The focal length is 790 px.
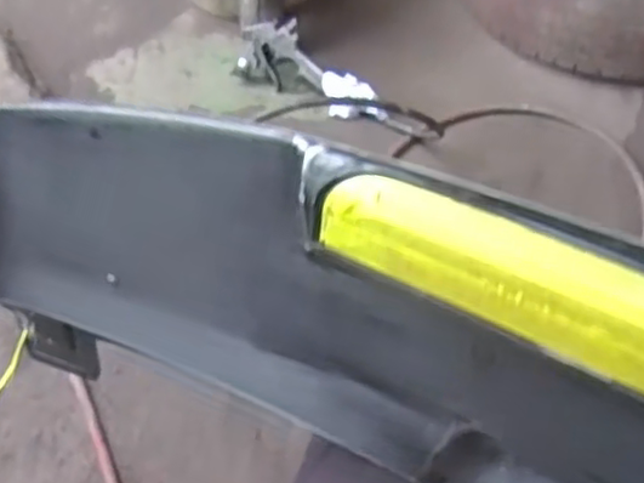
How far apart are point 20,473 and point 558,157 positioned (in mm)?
820

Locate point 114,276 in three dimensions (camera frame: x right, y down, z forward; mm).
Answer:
(-123, 20, 467)

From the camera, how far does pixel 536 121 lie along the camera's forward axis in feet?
3.830

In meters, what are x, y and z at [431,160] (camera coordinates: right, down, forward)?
(0.162, -0.120, 1.191)

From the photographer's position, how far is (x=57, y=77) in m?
1.352

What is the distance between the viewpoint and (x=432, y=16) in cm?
133.7

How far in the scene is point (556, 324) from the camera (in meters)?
0.306

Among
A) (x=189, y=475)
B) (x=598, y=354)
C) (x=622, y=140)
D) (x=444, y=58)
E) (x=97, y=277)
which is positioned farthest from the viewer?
(x=444, y=58)

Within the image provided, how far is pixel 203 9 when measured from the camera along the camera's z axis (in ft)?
4.688

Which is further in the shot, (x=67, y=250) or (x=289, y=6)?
(x=289, y=6)

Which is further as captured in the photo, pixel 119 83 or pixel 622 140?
pixel 119 83

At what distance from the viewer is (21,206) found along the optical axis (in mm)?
483

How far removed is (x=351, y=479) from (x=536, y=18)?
926mm

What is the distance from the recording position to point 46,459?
2.923 ft

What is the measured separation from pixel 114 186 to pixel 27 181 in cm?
7.0

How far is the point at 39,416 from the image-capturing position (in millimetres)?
929

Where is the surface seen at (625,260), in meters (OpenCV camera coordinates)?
(0.110, 0.007, 0.291)

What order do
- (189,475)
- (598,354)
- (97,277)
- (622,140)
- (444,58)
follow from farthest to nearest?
(444,58) → (622,140) → (189,475) → (97,277) → (598,354)

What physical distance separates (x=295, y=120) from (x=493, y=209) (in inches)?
38.81

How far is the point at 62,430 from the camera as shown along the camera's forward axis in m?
0.916

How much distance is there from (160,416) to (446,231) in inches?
26.90

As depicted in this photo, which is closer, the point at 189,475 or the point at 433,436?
the point at 433,436

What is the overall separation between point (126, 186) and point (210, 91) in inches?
36.03
